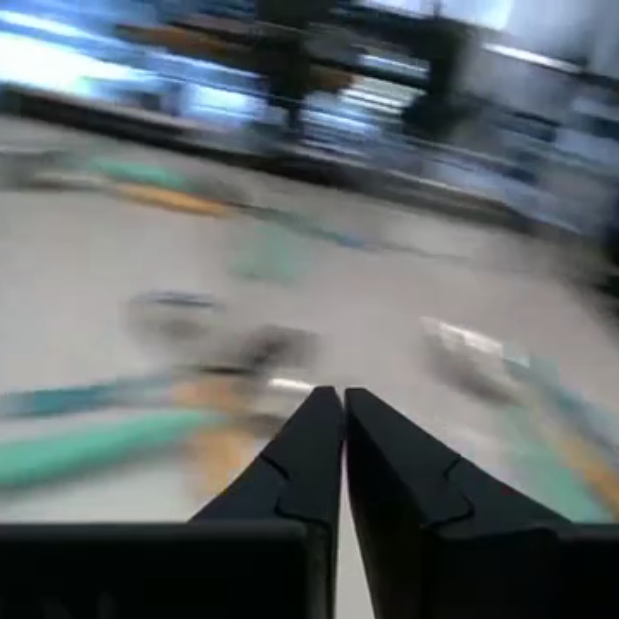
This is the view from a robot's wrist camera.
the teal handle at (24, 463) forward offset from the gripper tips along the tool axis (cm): 12
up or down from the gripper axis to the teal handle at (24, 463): down
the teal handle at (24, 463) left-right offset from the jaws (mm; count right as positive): -133
